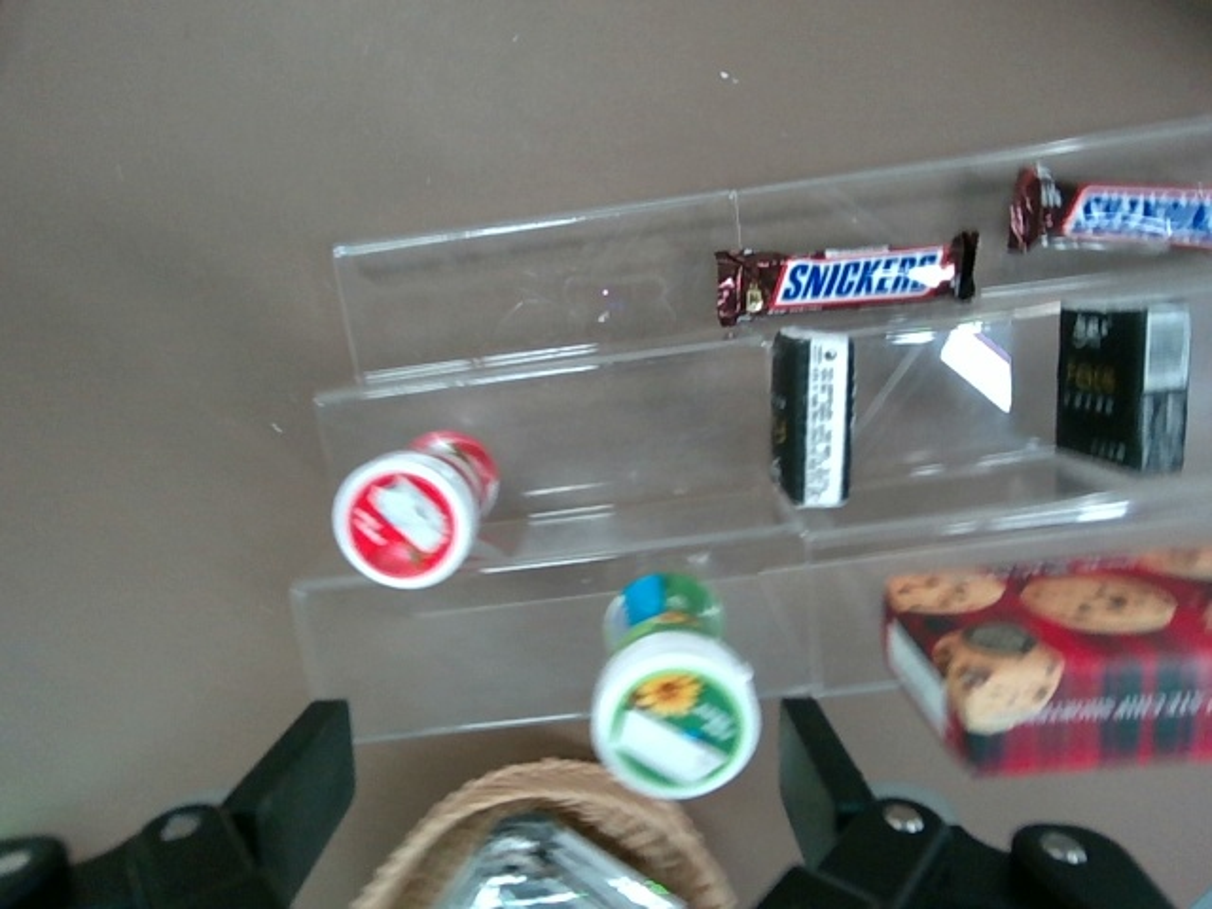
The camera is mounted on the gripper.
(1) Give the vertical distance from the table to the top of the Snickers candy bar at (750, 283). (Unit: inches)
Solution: The top of the Snickers candy bar at (750, 283) is 2.0 inches above the table.
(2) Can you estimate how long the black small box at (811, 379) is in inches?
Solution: Physically, the black small box at (811, 379) is about 3.0 inches in length.
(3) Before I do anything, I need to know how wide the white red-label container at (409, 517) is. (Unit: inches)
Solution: The white red-label container at (409, 517) has a width of 2.2 inches.
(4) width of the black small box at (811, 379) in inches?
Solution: The black small box at (811, 379) is approximately 1.4 inches in width.
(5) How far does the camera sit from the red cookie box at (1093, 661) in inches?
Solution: From the viewpoint of this photo, the red cookie box at (1093, 661) is 9.3 inches away.
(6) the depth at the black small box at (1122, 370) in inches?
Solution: Along the camera's viewing axis, the black small box at (1122, 370) is 12.4 inches out.
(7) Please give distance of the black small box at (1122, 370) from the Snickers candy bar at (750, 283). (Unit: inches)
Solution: From the black small box at (1122, 370) to the Snickers candy bar at (750, 283) it is 7.1 inches.
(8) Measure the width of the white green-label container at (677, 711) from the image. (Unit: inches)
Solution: The real width of the white green-label container at (677, 711) is roughly 2.1 inches.
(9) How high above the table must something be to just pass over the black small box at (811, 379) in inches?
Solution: Measured up from the table, the highest point of the black small box at (811, 379) is at 5.6 inches.
